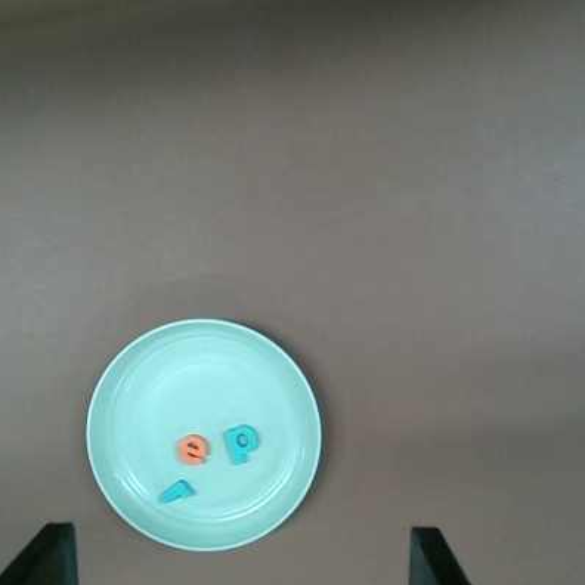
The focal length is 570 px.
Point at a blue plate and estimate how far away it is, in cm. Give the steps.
Pixel: (204, 384)
Endpoints: (87, 435), (321, 435)
Size in pixels = 321 - 87 = 234 px
Physical size ≈ 19.9 cm
Depth = focal length * physical size / size in pixels = 570 * 19.9 / 234 = 48.5 cm
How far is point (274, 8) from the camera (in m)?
0.485
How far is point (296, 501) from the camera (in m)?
0.486
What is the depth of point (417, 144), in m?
0.488
